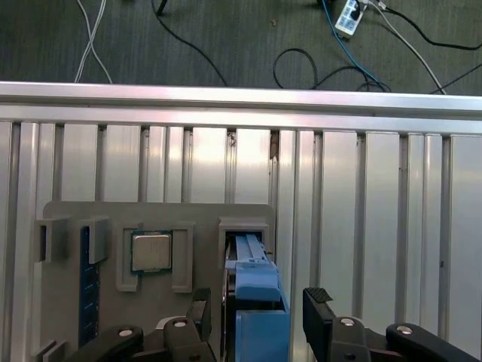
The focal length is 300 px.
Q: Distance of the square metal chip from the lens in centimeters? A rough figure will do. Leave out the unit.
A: 25
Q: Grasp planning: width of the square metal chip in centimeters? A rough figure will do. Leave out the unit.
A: 3
